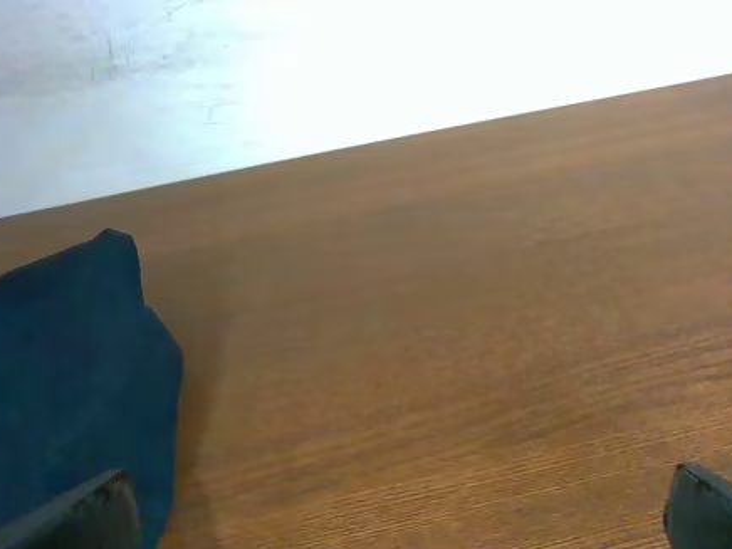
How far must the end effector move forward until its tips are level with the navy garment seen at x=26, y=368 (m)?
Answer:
0.176 m in the pointing direction.
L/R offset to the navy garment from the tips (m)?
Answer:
For the navy garment: 0.206 m left.
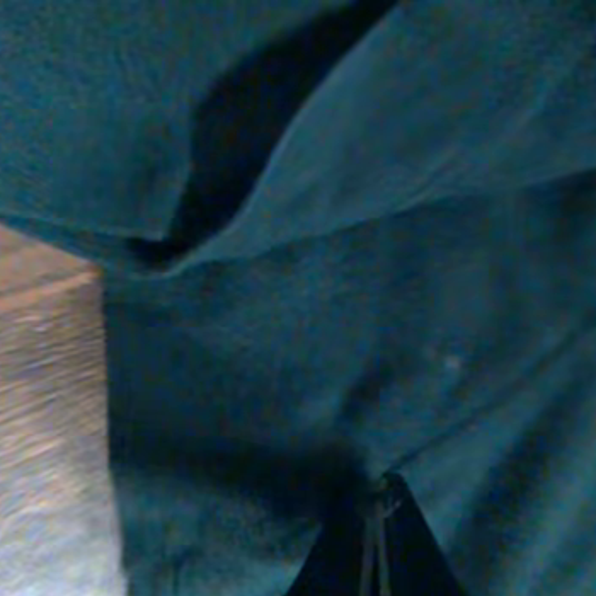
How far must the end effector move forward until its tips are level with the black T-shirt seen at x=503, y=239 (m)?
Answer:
0.036 m in the pointing direction.
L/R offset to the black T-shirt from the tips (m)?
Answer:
For the black T-shirt: 0.025 m right.
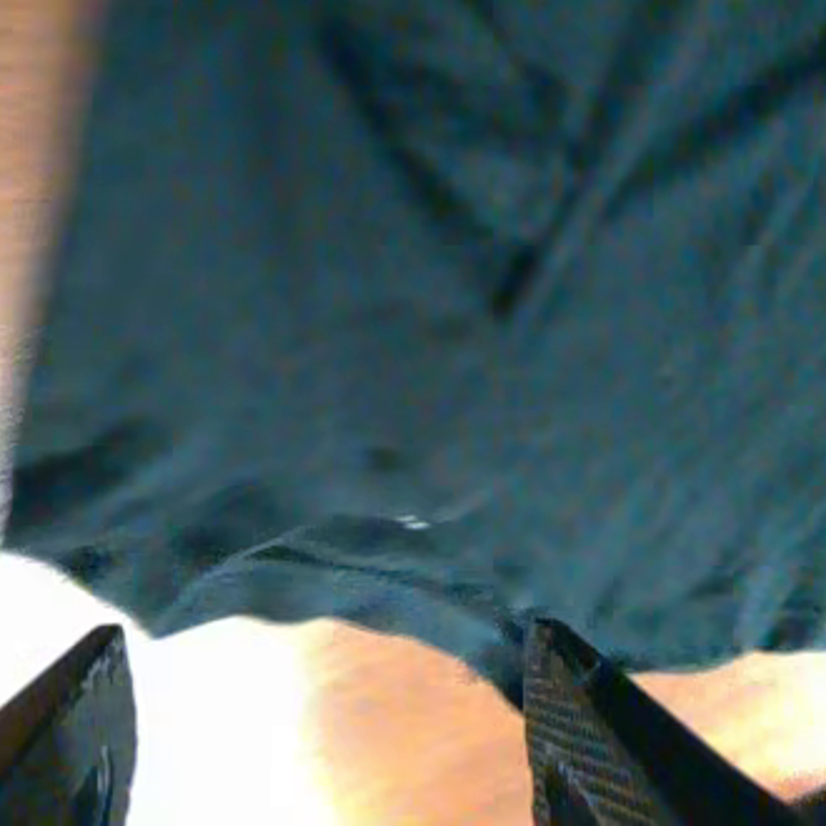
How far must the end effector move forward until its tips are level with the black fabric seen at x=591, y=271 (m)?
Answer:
0.143 m in the pointing direction.
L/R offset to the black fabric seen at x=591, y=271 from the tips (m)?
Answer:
For the black fabric seen at x=591, y=271: 0.071 m right.
